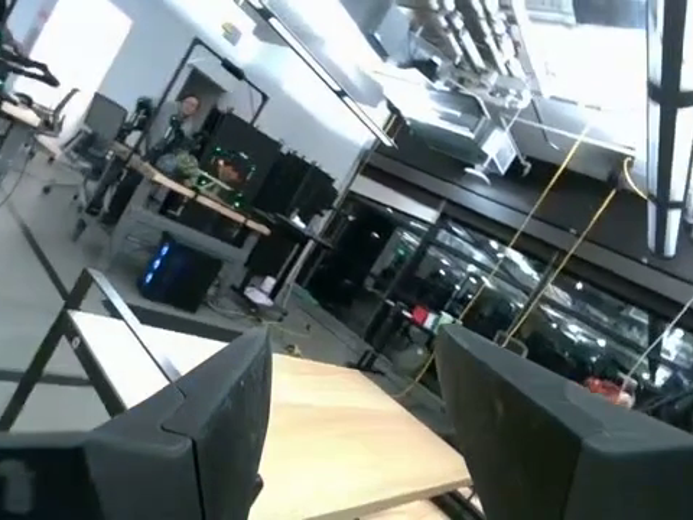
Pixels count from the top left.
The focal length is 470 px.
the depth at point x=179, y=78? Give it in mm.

3877 mm from the camera.

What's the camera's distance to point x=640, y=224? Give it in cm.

Its depth is about 423.1 cm.

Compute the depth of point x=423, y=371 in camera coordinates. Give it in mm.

Estimated at 4762 mm.

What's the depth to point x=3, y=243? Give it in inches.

Roughly 108.6 in from the viewpoint.

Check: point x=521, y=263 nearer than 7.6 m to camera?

yes

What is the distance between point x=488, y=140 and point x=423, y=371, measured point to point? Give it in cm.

approx 239.0 cm

